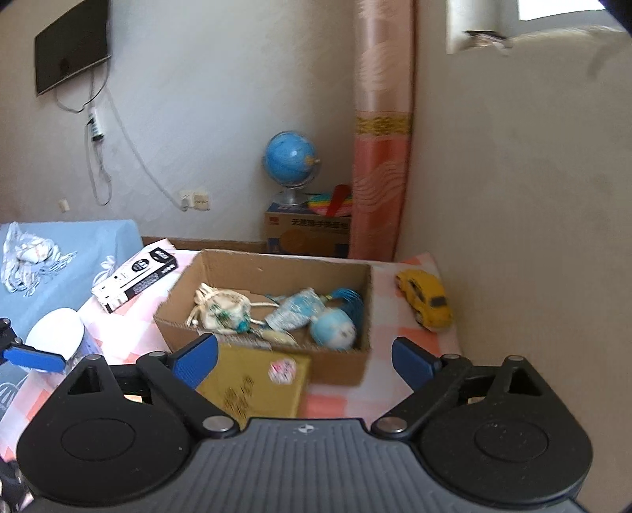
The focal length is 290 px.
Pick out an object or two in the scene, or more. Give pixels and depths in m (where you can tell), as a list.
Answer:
- white-lidded jar (60, 336): 0.250 m
- blue pouch (295, 312): 0.348 m
- blue round toy (334, 328): 0.296 m
- cream pouch (221, 312): 0.326 m
- wall-mounted screen (71, 45)

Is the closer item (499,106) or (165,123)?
(499,106)

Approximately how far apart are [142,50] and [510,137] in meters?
1.476

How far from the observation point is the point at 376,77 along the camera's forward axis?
605 mm

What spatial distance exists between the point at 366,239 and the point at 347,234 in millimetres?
193

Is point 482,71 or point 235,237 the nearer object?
point 482,71

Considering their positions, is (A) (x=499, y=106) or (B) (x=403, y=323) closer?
(A) (x=499, y=106)

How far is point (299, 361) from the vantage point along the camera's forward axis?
252mm

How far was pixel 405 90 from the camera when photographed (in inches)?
24.63

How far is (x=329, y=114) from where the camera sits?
105.0cm

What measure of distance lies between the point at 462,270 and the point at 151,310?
0.444m

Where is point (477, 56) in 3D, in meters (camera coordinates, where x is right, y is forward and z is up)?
(0.218, 0.255, 0.276)

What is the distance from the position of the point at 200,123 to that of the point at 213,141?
10.5 centimetres

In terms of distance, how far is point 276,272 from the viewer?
0.380m

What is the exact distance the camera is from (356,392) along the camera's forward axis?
0.285m

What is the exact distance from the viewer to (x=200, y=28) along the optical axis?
854 millimetres

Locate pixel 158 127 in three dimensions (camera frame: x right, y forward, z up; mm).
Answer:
(-703, 1137, 675)

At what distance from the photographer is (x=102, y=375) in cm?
6.6
